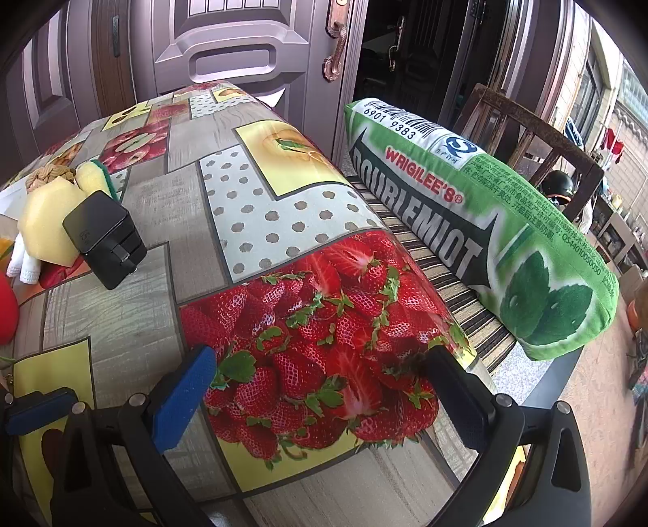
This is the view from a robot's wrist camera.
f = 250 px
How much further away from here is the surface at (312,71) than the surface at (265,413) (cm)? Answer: It's 59.5 centimetres farther away.
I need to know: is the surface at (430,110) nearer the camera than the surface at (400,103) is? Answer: Yes.
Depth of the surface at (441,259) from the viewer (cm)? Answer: Roughly 40.2 centimetres from the viewpoint.
